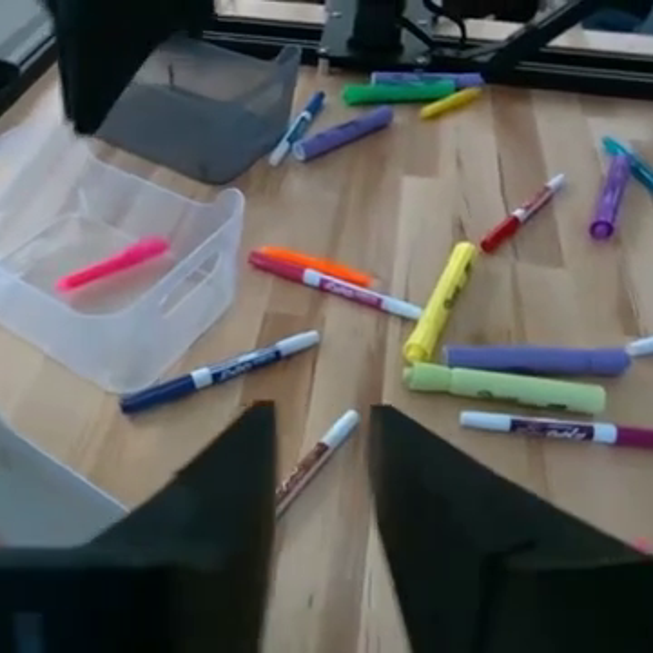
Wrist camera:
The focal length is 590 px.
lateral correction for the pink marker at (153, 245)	Left
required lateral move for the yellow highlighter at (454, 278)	Right
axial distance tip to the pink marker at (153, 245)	35 centimeters
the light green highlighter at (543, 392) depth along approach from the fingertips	23 centimeters
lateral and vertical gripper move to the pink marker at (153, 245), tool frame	11 centimeters to the left and 4 centimeters down
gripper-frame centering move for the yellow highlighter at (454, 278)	11 centimeters to the right and 5 centimeters down
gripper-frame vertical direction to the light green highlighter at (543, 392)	Down
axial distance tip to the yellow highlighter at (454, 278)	32 centimeters
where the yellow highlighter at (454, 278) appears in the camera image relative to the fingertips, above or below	Above
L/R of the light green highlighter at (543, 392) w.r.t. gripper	Right
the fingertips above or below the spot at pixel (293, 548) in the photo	Above
